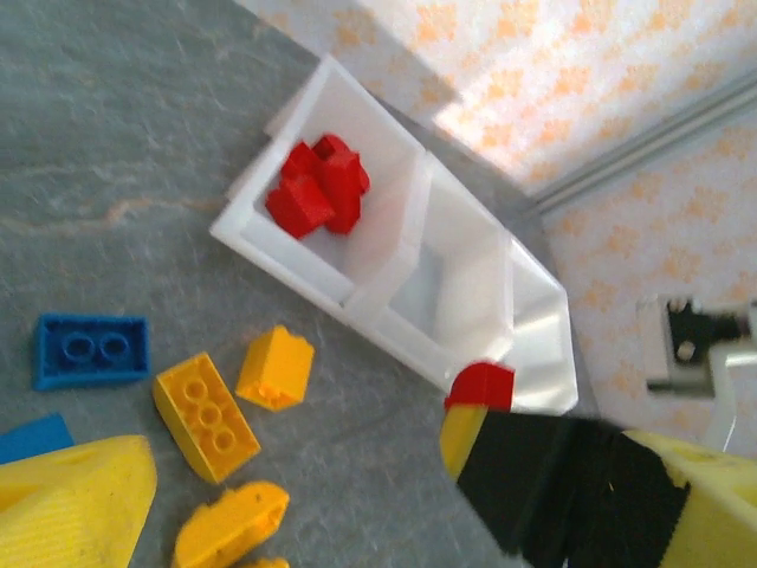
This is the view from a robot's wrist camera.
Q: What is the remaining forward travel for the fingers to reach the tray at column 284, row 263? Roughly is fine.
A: About 22 cm.
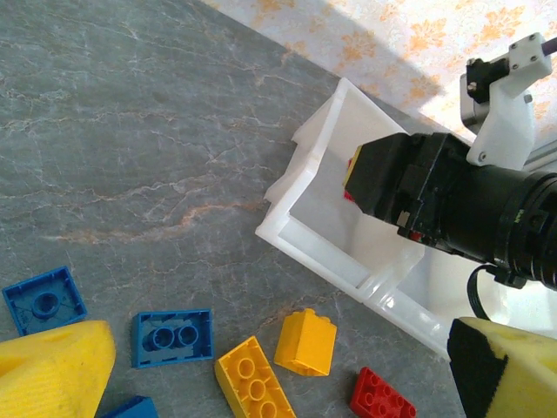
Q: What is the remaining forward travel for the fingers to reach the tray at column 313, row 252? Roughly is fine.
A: About 17 cm.
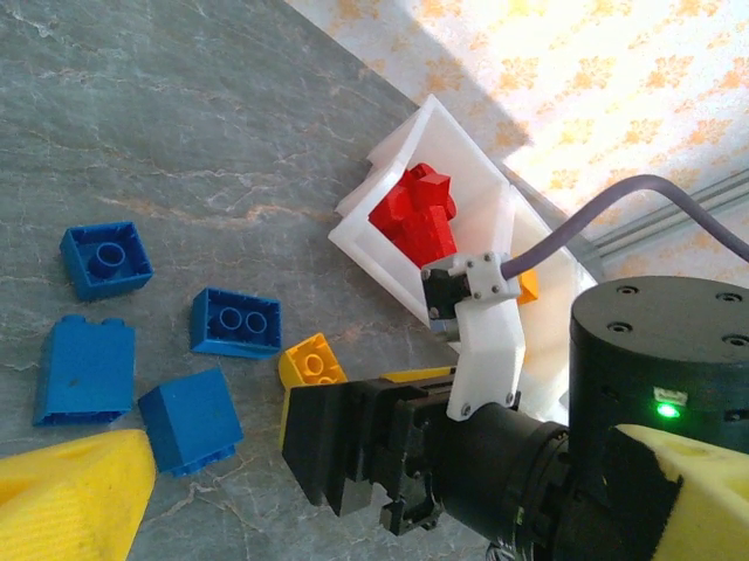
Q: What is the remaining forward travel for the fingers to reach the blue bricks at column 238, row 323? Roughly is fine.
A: About 16 cm.
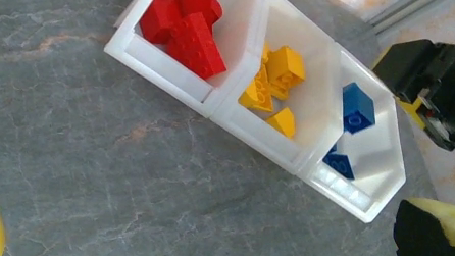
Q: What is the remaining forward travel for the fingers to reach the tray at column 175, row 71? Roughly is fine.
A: About 27 cm.
